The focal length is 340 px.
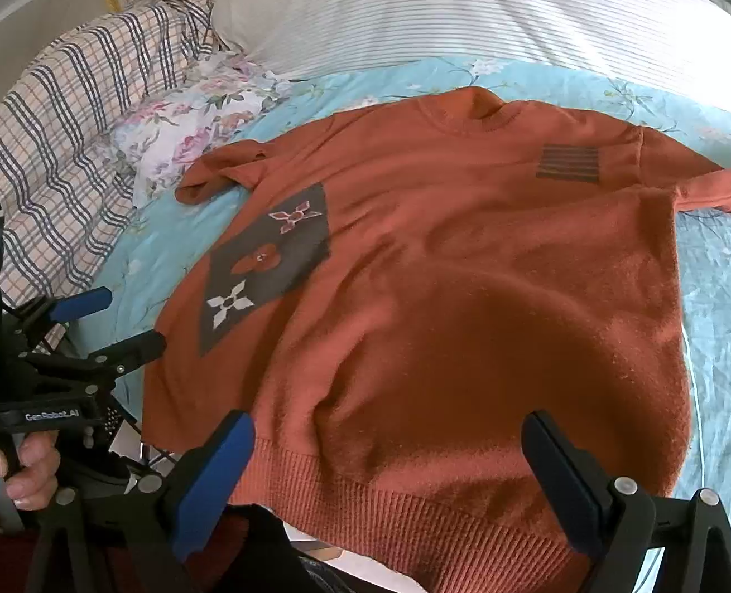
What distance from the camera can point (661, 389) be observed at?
4.88 inches

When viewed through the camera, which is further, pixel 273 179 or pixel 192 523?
pixel 273 179

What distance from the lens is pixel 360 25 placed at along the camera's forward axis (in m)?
0.542

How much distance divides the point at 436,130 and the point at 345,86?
306 millimetres

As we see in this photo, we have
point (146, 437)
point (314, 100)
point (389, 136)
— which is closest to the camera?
point (146, 437)

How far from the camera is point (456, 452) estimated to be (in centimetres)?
16.9

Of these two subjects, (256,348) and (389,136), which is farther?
(389,136)

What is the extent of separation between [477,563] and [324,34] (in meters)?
0.852

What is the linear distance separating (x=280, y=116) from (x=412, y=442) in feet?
2.187

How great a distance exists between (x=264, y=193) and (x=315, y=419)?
324 mm

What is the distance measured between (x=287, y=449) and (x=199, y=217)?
0.412m

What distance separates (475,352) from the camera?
0.210 m

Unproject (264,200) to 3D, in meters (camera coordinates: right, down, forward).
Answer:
(-0.133, -0.126, 0.428)

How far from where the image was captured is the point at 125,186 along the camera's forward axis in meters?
0.606

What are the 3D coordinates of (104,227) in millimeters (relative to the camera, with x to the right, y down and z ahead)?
(-536, -151, 547)

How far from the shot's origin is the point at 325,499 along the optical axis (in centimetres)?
19.2

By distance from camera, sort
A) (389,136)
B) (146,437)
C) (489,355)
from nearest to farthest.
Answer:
(489,355), (146,437), (389,136)

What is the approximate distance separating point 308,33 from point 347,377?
742 millimetres

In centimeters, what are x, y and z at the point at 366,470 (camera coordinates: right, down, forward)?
(0.0, 10.0, 18.2)

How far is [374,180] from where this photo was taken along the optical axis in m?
0.391

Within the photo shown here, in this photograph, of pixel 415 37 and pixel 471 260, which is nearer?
pixel 471 260

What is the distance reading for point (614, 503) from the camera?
5.5 cm

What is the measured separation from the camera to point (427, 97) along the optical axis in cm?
42.9
